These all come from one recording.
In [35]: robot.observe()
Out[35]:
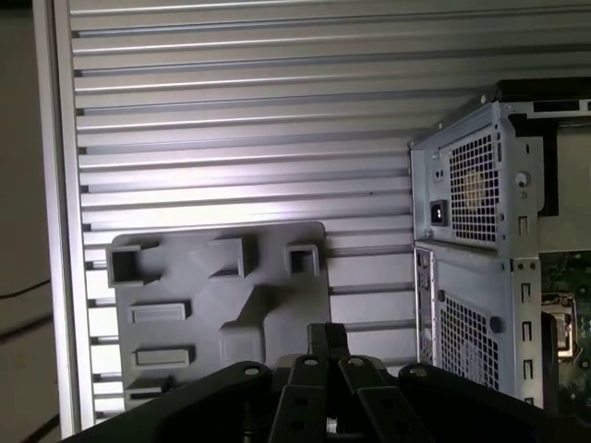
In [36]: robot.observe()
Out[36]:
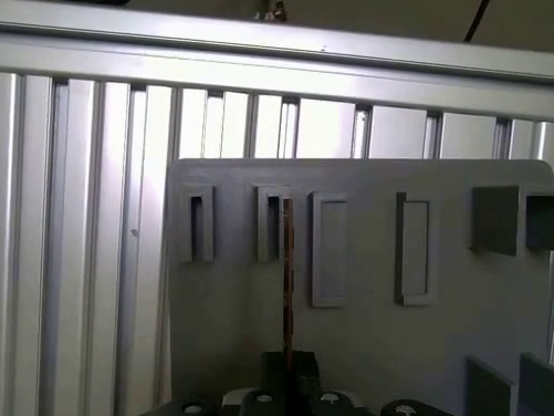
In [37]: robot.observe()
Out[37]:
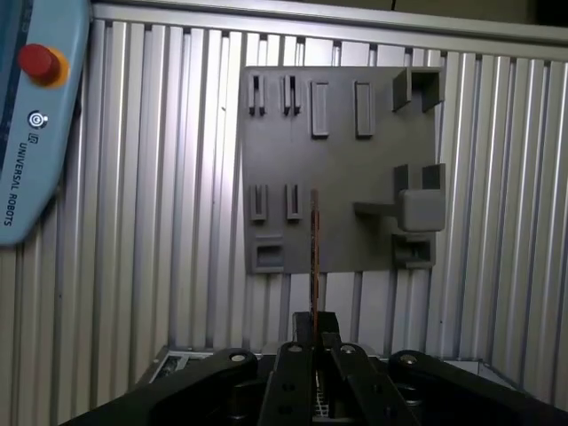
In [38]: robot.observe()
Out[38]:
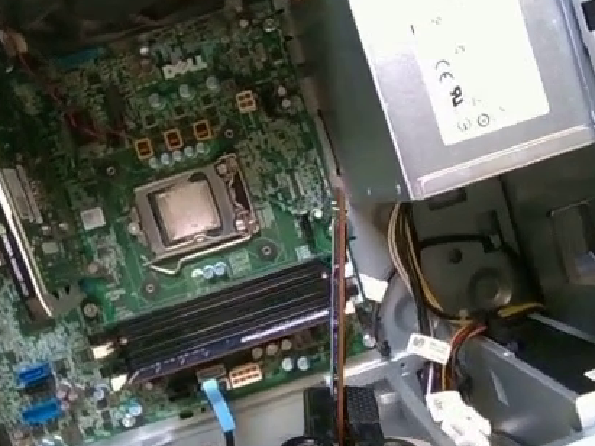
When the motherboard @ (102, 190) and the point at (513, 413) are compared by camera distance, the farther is the motherboard @ (102, 190).
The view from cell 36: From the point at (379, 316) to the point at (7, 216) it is 0.20 metres.
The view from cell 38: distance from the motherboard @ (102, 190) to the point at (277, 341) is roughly 0.14 metres
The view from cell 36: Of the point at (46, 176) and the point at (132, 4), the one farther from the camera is the point at (132, 4).
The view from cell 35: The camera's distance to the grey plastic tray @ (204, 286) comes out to 0.37 metres.
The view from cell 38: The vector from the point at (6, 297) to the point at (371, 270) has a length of 0.23 metres.
